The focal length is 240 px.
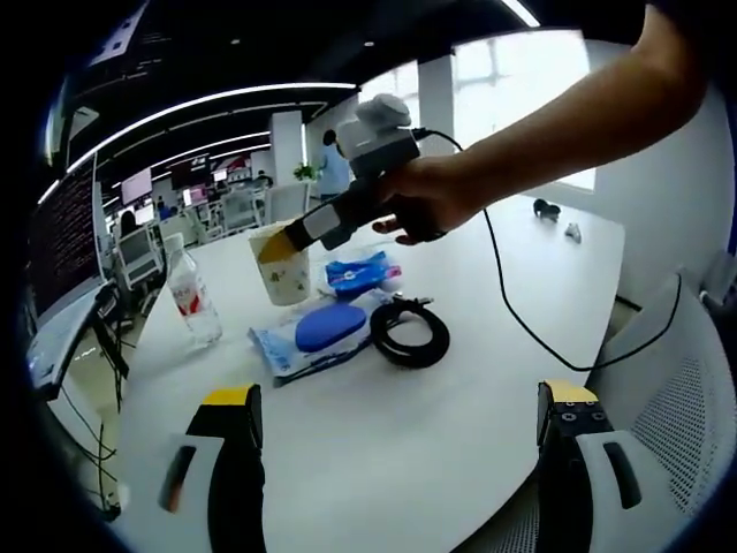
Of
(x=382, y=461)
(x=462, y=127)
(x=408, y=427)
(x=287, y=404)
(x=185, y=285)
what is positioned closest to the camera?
(x=382, y=461)

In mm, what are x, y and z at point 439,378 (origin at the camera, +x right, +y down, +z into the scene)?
(54, 107, 258)

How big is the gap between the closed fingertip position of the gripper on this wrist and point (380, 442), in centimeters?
11.6

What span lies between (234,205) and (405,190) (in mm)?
3092

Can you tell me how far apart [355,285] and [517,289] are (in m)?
0.30

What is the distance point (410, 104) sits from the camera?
2.96m

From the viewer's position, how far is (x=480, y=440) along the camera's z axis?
0.18m

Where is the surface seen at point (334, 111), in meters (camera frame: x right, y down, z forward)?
(-1.320, -3.990, 4.497)

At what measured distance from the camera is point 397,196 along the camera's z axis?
0.710 ft

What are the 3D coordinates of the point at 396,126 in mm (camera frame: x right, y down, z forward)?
(5, -141, 186)

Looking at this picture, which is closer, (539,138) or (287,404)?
(539,138)

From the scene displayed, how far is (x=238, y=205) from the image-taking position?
2.48 m

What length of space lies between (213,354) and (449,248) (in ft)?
1.88

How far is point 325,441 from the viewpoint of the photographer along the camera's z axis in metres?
0.19

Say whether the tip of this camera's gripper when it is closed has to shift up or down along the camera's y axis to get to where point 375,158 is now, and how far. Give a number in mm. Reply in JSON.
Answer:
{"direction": "up", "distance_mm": 159}

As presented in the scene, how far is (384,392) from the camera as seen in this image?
0.800ft

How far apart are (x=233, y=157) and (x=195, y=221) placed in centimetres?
450.0

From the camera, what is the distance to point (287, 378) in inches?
10.00

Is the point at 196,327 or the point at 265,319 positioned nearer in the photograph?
the point at 196,327

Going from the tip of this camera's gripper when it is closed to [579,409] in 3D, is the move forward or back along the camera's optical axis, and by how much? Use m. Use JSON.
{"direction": "back", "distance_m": 0.059}

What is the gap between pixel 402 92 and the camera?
297.0cm

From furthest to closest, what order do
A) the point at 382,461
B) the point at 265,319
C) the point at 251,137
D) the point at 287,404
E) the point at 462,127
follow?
the point at 251,137
the point at 462,127
the point at 265,319
the point at 287,404
the point at 382,461

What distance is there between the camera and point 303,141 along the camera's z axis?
531.5 cm

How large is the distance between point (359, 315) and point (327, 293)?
0.331 feet

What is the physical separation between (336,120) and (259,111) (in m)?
1.87

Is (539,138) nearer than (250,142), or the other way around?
(539,138)

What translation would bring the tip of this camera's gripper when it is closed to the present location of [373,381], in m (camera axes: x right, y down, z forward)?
(-0.017, 0.059, 0.133)
